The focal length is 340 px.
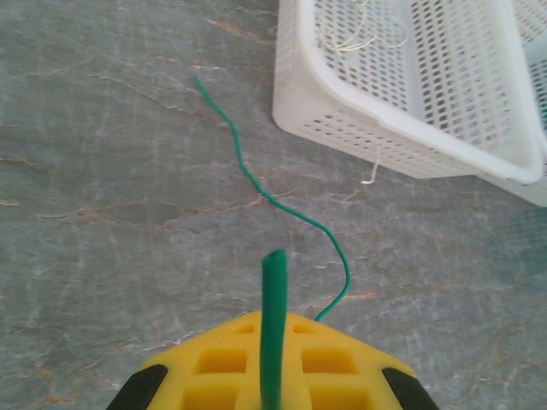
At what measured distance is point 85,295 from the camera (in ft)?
0.638

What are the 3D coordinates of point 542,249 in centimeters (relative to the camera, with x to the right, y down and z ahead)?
(38.9, 6.3, 47.4)

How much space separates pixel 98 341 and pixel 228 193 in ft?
0.422

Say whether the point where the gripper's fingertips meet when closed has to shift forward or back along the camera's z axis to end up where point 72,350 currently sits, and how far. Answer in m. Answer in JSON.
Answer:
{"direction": "forward", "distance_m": 0.090}

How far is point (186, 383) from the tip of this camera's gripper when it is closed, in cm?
3.8

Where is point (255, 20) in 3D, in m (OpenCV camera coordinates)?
(-0.014, -0.181, 0.325)

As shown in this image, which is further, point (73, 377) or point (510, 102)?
point (510, 102)

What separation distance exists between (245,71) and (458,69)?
250 mm

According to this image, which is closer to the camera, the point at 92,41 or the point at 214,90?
the point at 92,41

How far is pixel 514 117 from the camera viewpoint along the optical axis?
320 millimetres

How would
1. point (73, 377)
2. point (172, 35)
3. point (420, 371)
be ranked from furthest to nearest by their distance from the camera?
point (420, 371), point (172, 35), point (73, 377)

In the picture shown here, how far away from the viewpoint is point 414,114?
39.7cm

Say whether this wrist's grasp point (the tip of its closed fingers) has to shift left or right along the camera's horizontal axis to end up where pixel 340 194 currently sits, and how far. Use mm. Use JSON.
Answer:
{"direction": "right", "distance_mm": 65}

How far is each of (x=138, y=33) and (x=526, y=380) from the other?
1.711 feet

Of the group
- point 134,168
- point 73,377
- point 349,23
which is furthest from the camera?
point 349,23

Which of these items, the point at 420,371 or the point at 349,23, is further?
the point at 349,23

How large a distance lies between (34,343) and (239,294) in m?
0.122

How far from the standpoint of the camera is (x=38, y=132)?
206mm

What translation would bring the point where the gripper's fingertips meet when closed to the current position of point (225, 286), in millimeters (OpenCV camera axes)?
(-32, 22, 143)

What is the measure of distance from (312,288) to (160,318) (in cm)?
12.0

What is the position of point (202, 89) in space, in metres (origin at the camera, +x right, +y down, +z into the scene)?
(-0.054, -0.095, 0.273)

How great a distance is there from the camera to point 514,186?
1.397ft

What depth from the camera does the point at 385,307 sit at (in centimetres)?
30.3

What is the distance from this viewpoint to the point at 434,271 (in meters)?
0.349

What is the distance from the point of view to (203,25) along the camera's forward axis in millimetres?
292

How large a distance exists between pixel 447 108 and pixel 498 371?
29.0 cm

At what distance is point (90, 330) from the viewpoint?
19.1 centimetres
